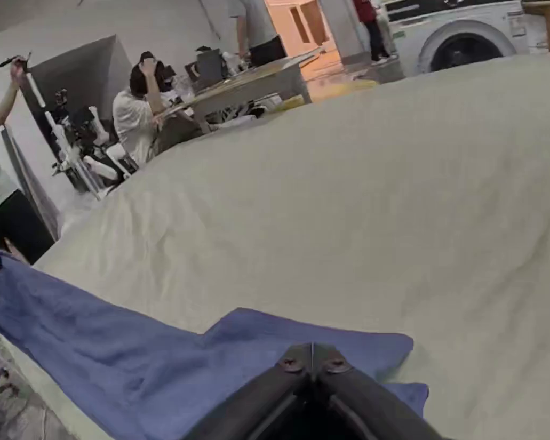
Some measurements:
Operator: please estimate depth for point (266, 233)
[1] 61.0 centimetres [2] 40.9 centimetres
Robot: 2
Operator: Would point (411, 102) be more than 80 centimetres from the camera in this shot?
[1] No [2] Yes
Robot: 1
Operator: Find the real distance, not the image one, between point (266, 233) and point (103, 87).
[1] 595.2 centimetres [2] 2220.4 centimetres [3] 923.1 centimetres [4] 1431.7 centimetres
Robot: 1
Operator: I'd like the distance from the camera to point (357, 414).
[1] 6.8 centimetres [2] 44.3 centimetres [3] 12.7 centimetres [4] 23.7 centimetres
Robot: 1
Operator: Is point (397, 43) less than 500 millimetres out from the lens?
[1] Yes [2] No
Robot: 2
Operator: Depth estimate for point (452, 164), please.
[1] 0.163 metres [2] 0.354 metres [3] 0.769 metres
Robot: 2
